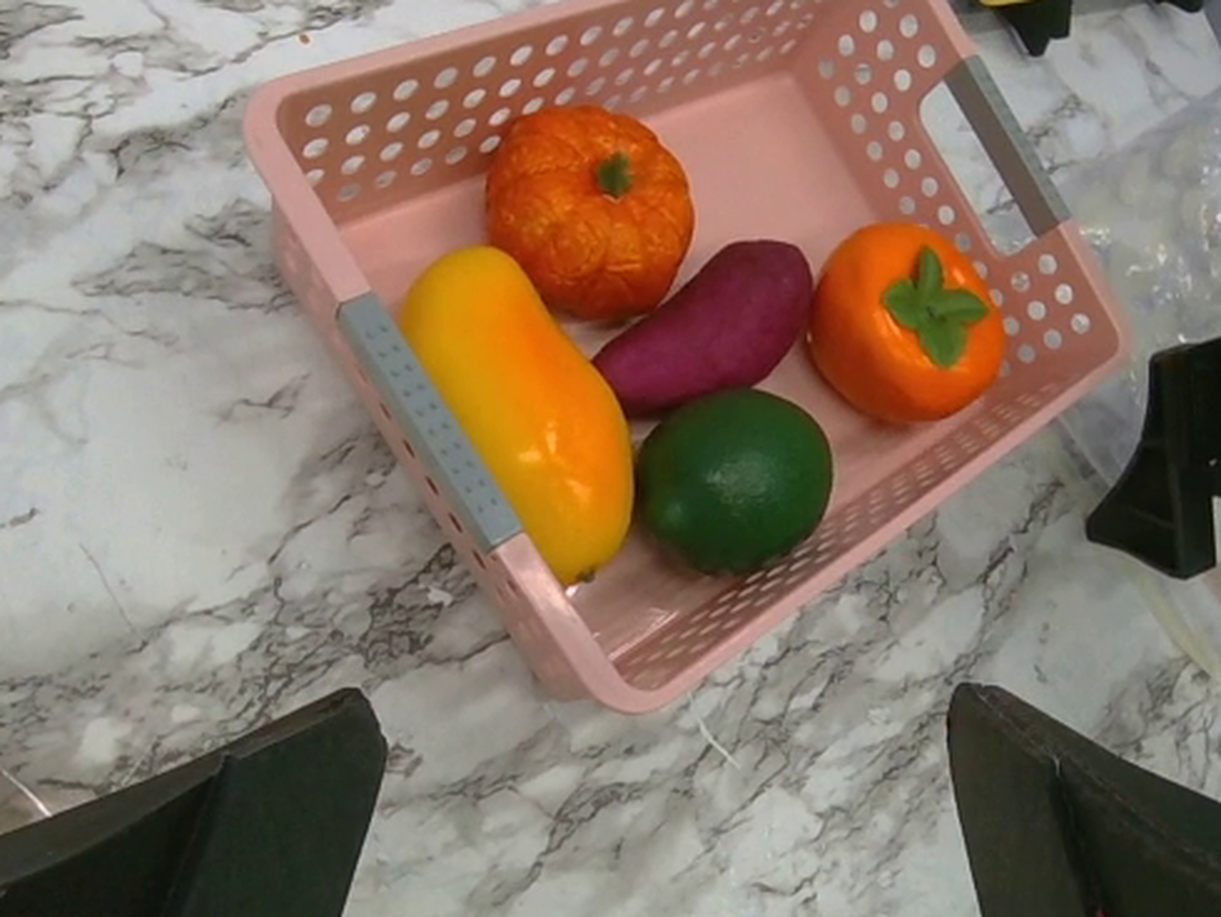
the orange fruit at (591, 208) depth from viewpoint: 34.4 centimeters
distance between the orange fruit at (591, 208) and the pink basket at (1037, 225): 19.9 centimeters
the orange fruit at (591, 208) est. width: 8.0 centimeters
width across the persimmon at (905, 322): 8.5 centimeters
